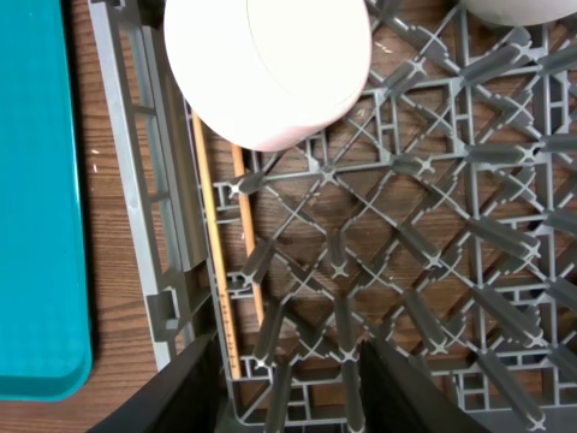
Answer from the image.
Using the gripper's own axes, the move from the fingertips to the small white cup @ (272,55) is 0.8 centimetres left, 6.3 centimetres up and 12.1 centimetres forward.
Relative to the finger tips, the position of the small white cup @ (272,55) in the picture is higher.
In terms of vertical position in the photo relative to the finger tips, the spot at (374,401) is further down.
